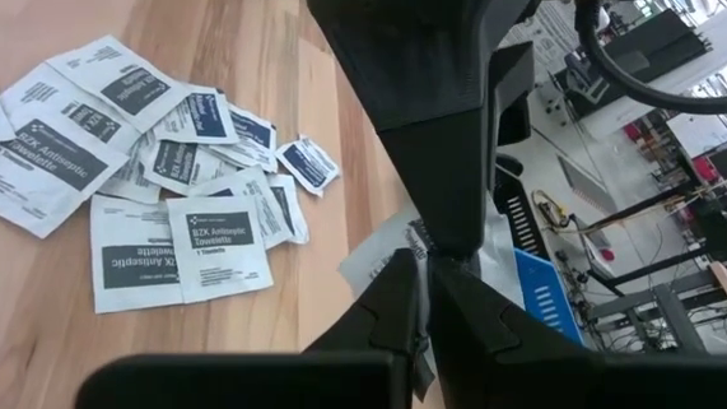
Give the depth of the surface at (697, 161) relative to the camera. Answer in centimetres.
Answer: 277.4 centimetres
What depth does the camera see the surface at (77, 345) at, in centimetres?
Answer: 17.5 centimetres
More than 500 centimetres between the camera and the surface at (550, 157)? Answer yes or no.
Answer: no
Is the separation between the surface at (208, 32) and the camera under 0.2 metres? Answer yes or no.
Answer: no
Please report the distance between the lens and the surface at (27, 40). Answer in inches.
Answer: 8.7 inches
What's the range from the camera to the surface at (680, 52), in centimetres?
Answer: 391.6 centimetres
